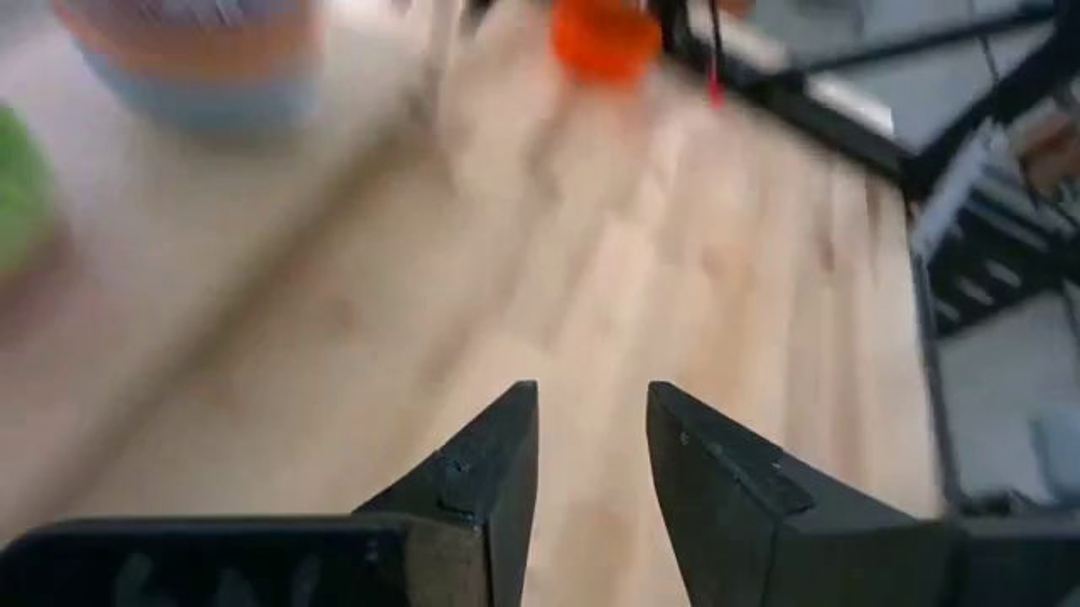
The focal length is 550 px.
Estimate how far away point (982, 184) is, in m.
0.701
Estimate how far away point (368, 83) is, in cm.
40.3
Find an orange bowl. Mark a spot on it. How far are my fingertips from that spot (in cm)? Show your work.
Where the fingertips would meet: at (595, 405), depth ≈ 11.0 cm
Orange bowl: at (604, 34), depth ≈ 55.9 cm
Forward = object depth - fingertip depth = 55.9 - 11.0 = 44.9 cm
Right of the fingertips ≈ 5.1 cm
Down from the fingertips ≈ -30.2 cm
Total distance = √(forward² + right² + down²) = √(44.9² + 5.1² + (-30.2)²) = 54.4 cm
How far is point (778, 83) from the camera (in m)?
0.634
